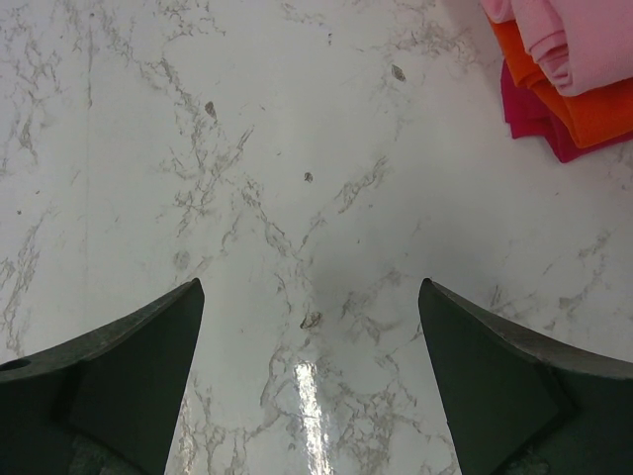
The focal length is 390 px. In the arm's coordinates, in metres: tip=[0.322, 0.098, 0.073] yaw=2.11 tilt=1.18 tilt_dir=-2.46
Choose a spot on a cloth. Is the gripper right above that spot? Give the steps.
Cloth: at (579, 40)
Where the gripper would land: (349, 308)
Gap right in the image: about 0.101 m
Gap up in the image: about 0.078 m
Image right, in the arm's axes = (cos(yaw), sin(yaw)) = (cos(2.11), sin(2.11)) = (-0.513, 0.858)
Image up, in the arm's axes = (-sin(yaw), cos(yaw)) = (-0.858, -0.513)
Move = gap right * image right + gap up * image up = 0.101 * (-0.513, 0.858) + 0.078 * (-0.858, -0.513) = (-0.119, 0.047) m
New position = tip + move = (0.322, 0.098) + (-0.119, 0.047) = (0.203, 0.145) m
Distance to move = sqrt((-0.119)^2 + 0.047^2) = 0.128 m
Lined up (within 0.02 m)? 0.128 >= 0.02, so no
